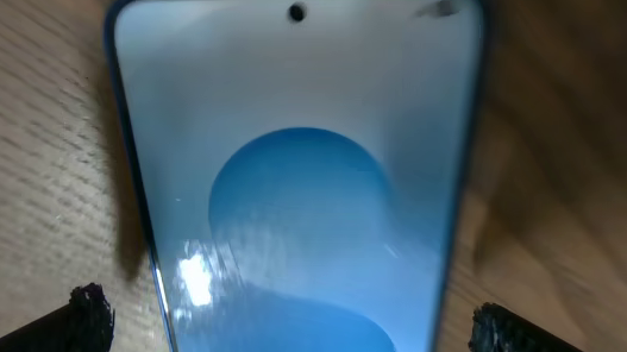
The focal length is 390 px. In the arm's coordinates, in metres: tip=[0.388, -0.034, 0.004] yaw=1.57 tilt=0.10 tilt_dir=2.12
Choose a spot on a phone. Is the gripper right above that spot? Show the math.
Phone: at (296, 87)
Going straight down, the gripper lands at: (285, 300)
Gap right in the picture ≈ 0.002 m
Gap up in the picture ≈ 0.056 m
Picture right, in the arm's axes = (cos(yaw), sin(yaw)) = (cos(1.57), sin(1.57)) = (0.001, 1.000)
Picture up, in the arm's axes = (-sin(yaw), cos(yaw)) = (-1.000, 0.001)
Move = gap right * picture right + gap up * picture up = 0.002 * (0.001, 1.000) + 0.056 * (-1.000, 0.001) = (-0.056, 0.002) m
New position = tip + move = (0.388, -0.034) + (-0.056, 0.002) = (0.332, -0.032) m
Distance to move = sqrt((-0.056)^2 + 0.002^2) = 0.056 m
Lined up (within 0.02 m)? 0.056 >= 0.02, so no
